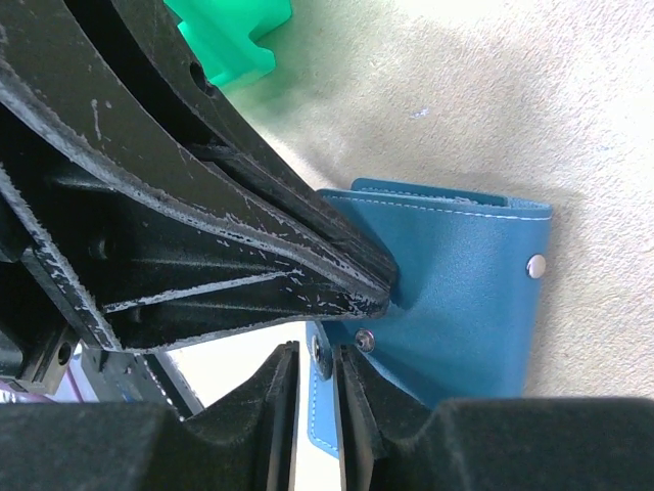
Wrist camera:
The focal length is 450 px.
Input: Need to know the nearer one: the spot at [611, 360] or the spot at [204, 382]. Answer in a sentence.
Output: The closer one is the spot at [611, 360].
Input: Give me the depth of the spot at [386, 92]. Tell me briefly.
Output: Approximately 152 millimetres.
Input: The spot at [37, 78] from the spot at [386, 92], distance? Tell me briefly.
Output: Looks like 110 millimetres.
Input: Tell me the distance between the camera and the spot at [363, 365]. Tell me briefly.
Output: Roughly 111 millimetres.
